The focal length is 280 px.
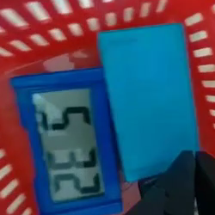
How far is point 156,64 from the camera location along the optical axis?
96 mm

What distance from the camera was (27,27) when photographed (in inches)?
3.83

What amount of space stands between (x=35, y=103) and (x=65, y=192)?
39 mm

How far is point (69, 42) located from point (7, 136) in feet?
0.155

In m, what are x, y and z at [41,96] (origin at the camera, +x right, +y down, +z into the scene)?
(-0.025, -0.004, 0.116)

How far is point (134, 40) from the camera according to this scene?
95 mm

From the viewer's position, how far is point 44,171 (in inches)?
4.78

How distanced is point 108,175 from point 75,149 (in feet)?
0.058

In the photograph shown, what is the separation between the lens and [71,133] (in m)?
0.118

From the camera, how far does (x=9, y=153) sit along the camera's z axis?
5.01 inches

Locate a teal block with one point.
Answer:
[147,101]

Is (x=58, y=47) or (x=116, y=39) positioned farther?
(x=58, y=47)

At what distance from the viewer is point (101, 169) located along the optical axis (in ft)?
0.394

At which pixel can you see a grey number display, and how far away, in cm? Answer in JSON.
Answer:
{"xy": [65, 148], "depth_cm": 11.9}

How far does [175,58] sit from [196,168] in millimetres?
38

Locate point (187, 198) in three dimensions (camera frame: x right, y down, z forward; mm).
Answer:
(20, 22, 66)

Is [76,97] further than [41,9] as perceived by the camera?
Yes

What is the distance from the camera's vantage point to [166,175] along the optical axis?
3.21 inches

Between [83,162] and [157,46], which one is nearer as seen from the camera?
[157,46]
